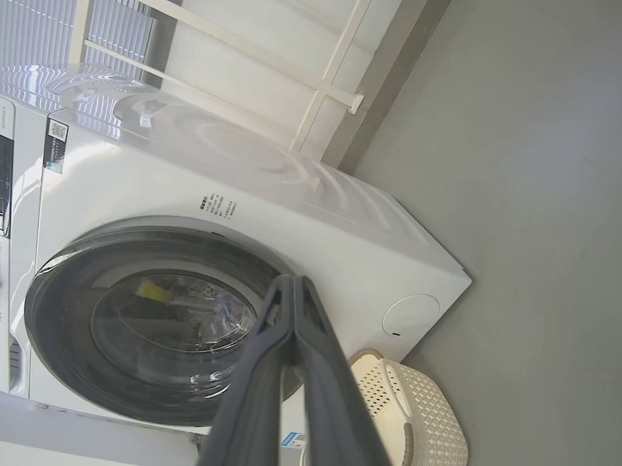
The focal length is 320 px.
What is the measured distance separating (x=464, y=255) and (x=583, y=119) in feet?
0.868

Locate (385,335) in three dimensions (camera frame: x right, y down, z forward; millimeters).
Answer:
(129, 179, 568)

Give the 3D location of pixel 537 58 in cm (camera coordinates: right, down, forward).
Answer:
(40.6, -31.4, 58.8)

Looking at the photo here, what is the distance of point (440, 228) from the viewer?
669mm

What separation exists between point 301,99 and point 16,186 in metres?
0.857

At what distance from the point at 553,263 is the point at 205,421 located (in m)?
0.626

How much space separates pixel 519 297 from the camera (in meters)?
0.482

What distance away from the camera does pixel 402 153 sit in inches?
34.98

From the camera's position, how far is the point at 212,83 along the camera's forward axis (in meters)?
0.988

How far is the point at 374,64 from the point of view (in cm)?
106.6

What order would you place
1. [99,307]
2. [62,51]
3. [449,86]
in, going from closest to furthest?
[99,307] < [449,86] < [62,51]

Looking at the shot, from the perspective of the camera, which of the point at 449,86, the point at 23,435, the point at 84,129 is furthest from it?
the point at 23,435

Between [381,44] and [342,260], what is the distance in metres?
0.895

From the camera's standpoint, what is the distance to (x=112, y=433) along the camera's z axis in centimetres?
142.8

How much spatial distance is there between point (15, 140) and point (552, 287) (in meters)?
0.710

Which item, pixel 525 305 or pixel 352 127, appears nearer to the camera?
pixel 525 305

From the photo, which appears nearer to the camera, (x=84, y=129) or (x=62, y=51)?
(x=84, y=129)

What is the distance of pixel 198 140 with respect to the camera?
1.601ft

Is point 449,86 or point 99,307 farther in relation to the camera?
point 449,86

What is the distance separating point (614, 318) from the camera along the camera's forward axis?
37.1 centimetres

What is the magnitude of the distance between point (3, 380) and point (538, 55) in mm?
1132

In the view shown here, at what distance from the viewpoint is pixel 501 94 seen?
2.106 feet

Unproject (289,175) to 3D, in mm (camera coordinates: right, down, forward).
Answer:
(-38, -99, 547)
